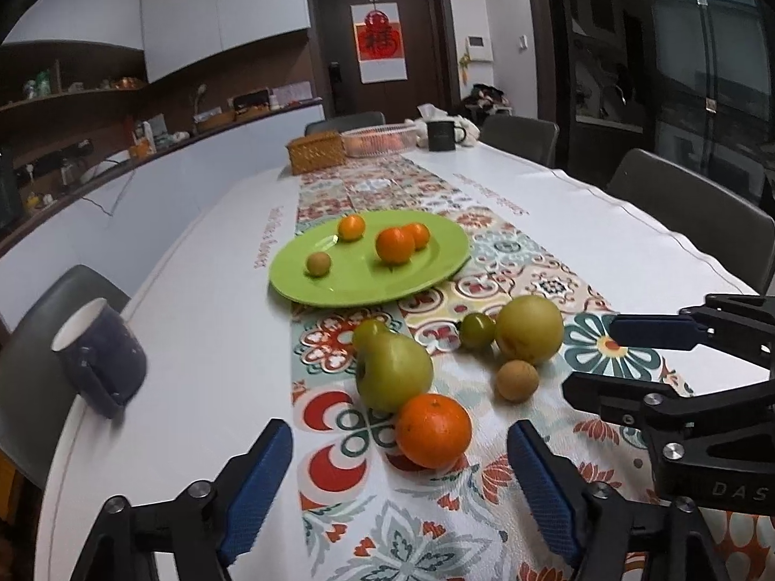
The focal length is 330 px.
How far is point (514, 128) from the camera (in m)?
0.79
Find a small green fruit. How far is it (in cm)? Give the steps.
Position in the image: (477, 332)
Edges: (476, 351), (478, 312)
Size in the image = √((478 - 476)² + (351 - 312)²) = 39 px
Physical size ≈ 2.7 cm
Distance = focal length · physical size / size in the image = 330 · 2.7 / 39 = 22.8 cm
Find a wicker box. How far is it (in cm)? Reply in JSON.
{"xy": [316, 152], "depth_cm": 79.5}
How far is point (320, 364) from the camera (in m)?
0.25
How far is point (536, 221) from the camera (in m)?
0.41
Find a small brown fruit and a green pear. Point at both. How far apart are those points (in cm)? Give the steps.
Small brown fruit: pixel (517, 380), depth ≈ 18.8 cm
Green pear: pixel (393, 369), depth ≈ 17.9 cm
Offset across the image ≈ 7.5 cm
Depth offset = 18.8 - 17.9 = 0.9 cm
Straight-line distance = √(offset across the image² + depth offset²) = √(7.5² + 0.9²) = 7.6 cm
